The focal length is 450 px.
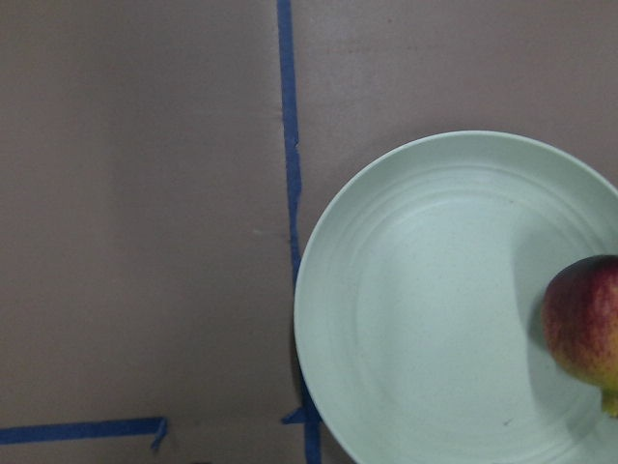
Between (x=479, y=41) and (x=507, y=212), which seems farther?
(x=479, y=41)

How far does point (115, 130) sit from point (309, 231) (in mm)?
153

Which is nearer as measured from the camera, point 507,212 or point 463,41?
point 507,212

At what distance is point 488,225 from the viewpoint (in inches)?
11.61

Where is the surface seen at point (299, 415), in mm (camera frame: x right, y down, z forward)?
(-7, 117, 284)

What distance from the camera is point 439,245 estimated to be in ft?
0.963

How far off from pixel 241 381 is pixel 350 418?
73mm

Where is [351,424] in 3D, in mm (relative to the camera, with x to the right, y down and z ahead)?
(25, 114, 263)

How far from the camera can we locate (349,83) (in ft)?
1.046

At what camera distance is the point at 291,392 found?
286 millimetres

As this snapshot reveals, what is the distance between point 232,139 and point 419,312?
17.2 cm

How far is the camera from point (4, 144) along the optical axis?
0.310m

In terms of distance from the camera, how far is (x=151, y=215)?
0.303 m

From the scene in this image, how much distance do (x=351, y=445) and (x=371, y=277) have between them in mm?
99

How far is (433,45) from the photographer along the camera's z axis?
0.324 metres

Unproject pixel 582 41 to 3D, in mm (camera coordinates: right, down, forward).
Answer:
(199, -139, 325)

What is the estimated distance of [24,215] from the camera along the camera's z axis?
0.303m

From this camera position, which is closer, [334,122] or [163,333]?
[163,333]

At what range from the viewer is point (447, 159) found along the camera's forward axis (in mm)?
289

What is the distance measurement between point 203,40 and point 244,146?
0.283ft

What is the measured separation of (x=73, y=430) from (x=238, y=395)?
10.6 centimetres
